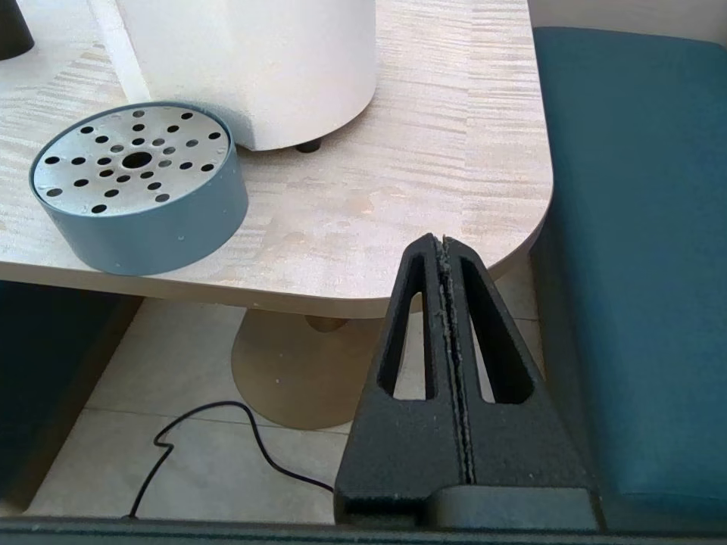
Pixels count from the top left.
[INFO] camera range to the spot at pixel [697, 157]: 793 millimeters
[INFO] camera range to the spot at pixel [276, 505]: 832 millimeters
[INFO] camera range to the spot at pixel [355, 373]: 983 millimeters
